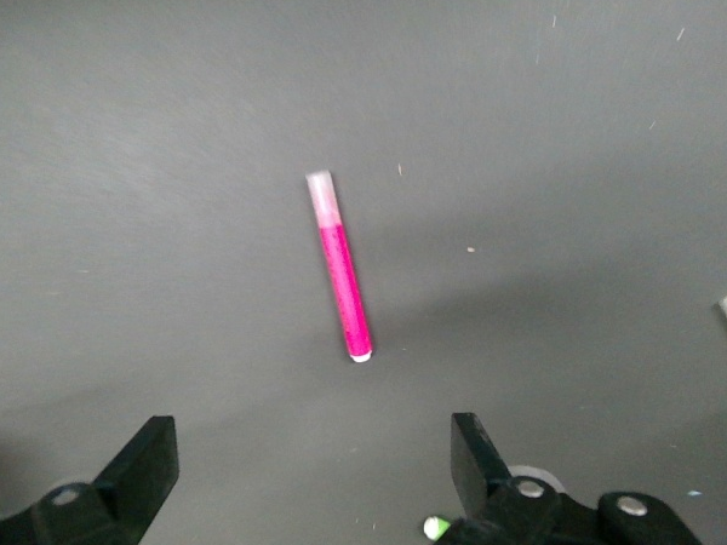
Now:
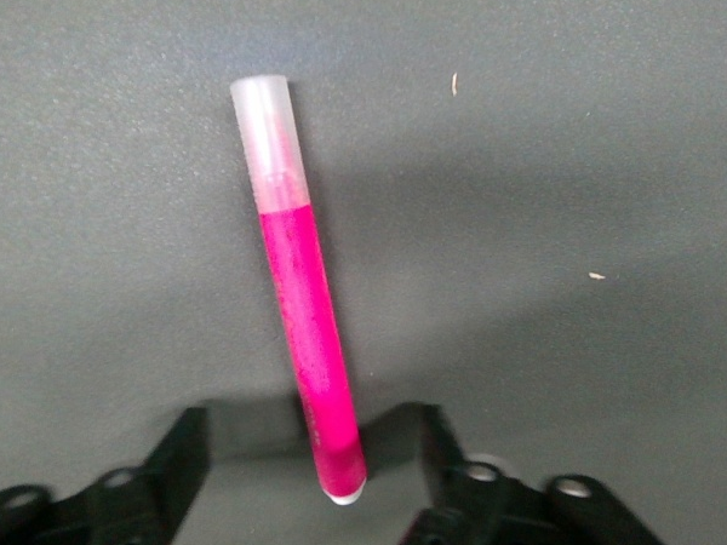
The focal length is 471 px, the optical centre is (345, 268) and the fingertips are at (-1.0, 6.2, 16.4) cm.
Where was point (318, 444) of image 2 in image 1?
[348, 334]
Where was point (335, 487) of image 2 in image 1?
[357, 348]
